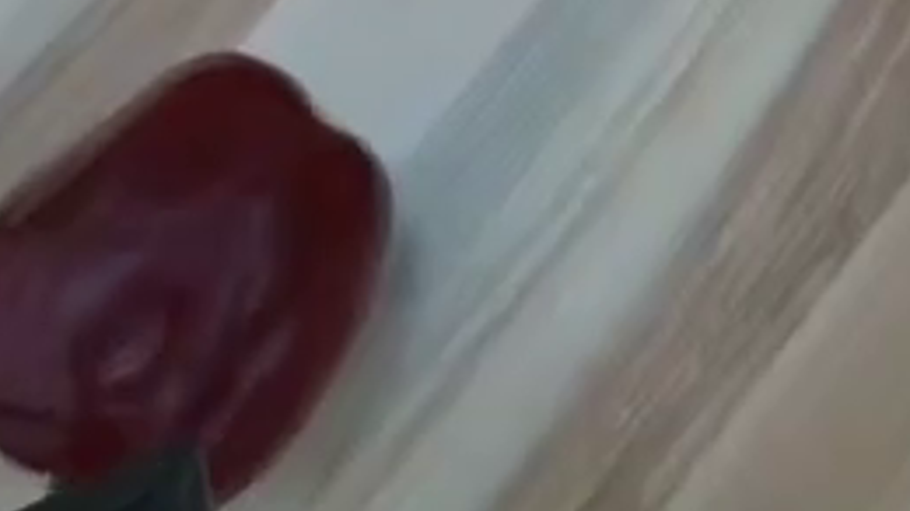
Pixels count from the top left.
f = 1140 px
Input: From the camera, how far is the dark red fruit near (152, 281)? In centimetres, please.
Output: 18.2
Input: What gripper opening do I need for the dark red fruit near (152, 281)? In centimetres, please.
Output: 7.6
